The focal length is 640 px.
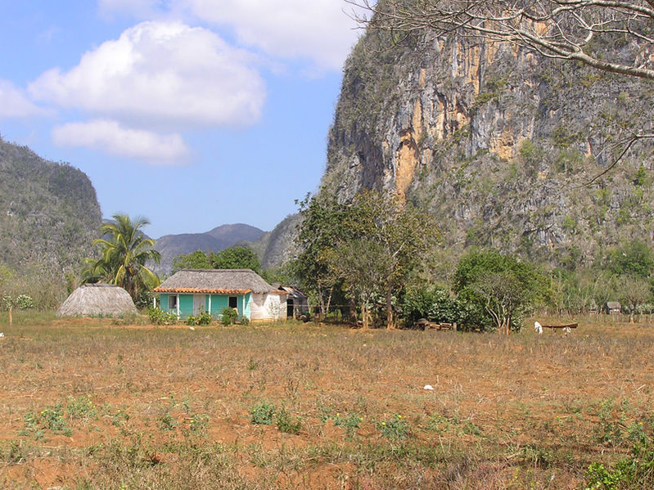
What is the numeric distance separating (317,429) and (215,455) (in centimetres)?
192

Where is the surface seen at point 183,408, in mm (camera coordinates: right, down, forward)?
(-2030, 2320, 9116)

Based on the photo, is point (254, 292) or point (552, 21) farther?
point (254, 292)

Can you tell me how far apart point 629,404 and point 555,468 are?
15.3ft

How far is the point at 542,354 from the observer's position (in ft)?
57.3

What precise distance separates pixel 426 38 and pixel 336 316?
3219 cm

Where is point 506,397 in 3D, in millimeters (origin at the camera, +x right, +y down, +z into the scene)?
(2936, 2508, 10541)

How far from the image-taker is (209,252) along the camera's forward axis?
60.3 meters

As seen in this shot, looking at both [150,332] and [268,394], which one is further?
[150,332]

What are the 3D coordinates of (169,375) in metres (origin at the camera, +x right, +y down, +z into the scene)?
(-3.21, 2.64, 13.07)

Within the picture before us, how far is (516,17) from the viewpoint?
248 inches

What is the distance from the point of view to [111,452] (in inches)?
253

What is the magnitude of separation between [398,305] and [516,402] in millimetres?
24378

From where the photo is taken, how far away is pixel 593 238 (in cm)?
6983

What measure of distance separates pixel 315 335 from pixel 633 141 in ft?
64.4

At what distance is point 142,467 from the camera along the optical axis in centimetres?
614

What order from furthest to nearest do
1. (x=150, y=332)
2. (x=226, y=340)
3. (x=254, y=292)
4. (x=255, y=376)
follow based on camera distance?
(x=254, y=292) > (x=150, y=332) > (x=226, y=340) > (x=255, y=376)

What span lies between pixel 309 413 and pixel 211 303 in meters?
30.8

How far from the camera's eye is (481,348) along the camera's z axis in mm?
19097

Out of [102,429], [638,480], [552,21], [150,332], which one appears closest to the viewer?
[638,480]

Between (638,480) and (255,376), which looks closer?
(638,480)

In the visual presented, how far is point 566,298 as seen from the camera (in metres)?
52.4

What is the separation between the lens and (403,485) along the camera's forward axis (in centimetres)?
568
